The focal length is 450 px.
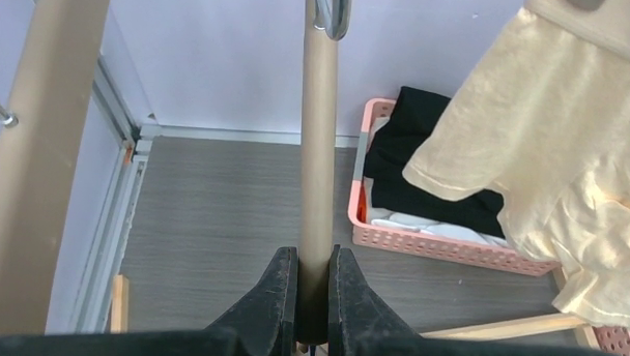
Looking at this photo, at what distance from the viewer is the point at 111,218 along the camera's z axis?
25.92 inches

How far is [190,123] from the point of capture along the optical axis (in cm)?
73.5

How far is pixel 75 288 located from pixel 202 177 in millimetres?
233

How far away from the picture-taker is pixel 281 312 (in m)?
0.088

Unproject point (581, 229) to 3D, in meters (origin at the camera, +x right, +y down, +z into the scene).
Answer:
(0.203, 0.039, 0.337)

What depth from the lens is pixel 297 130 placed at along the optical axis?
2.413ft

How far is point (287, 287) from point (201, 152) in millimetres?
628

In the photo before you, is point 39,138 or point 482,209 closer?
point 39,138

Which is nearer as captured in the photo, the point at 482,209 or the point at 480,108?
the point at 480,108

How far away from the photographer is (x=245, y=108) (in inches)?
27.45

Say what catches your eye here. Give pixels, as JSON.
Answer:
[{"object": "bare hanger", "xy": [319, 142]}]

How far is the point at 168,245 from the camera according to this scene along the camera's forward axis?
0.622m

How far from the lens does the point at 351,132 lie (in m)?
0.730

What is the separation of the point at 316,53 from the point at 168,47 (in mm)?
540

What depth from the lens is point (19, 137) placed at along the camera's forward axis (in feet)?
0.401

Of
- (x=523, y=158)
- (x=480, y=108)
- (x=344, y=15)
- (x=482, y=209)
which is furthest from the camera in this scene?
(x=482, y=209)

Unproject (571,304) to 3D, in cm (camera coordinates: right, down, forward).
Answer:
(21.5, 10.6, 36.6)

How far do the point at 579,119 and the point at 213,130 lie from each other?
21.71 inches
